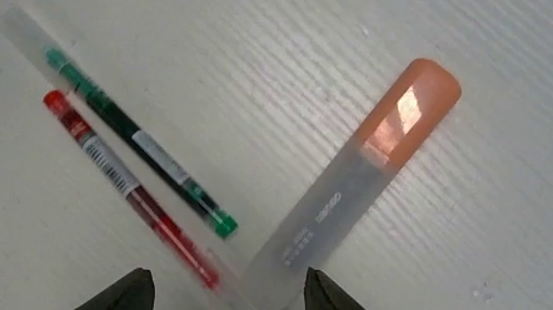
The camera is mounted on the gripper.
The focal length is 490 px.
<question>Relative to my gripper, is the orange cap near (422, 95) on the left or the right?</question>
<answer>right</answer>
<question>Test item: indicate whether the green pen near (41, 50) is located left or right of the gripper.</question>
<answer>left</answer>
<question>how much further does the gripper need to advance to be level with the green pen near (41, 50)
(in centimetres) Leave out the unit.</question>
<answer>12</answer>
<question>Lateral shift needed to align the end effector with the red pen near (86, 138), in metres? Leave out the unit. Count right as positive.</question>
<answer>-0.07</answer>
